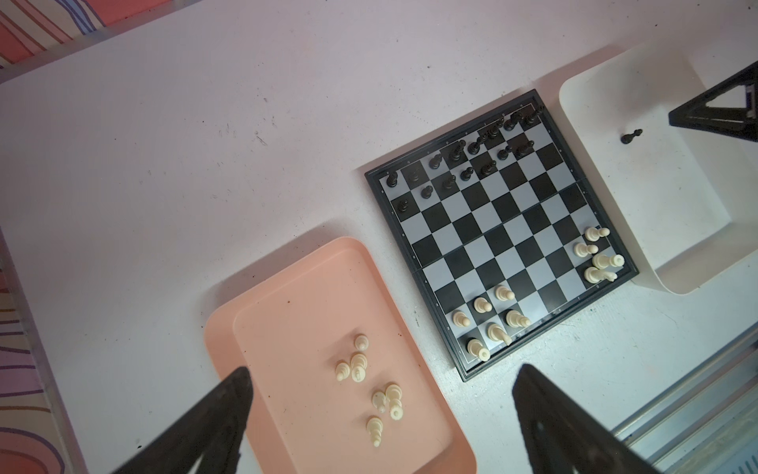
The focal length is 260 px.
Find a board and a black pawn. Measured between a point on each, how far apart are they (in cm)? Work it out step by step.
Board: pixel (496, 231), depth ≈ 31.7 cm
Black pawn: pixel (627, 137), depth ≈ 35.5 cm
Gap in the image plane ≈ 22.7 cm
Depth gap = 35.5 − 31.7 = 3.8 cm
Distance = √(gap in the image plane² + depth gap²) = √(22.7² + 3.8²) = 23.0 cm
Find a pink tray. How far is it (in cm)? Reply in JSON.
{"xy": [285, 330], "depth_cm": 30.7}
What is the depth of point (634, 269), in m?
0.320
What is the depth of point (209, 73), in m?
0.349
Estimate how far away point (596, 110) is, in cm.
36.6
